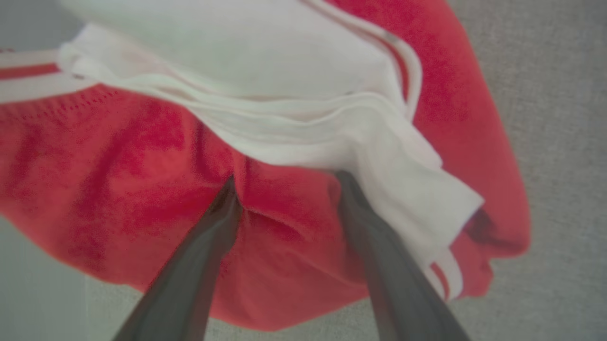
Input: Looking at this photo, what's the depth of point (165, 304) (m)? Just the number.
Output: 0.055
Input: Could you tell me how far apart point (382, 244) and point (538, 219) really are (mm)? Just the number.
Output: 94
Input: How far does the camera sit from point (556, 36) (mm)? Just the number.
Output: 99
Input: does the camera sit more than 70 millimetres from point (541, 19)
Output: Yes
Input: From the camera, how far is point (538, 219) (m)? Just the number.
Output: 0.104
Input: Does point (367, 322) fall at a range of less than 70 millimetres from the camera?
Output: No
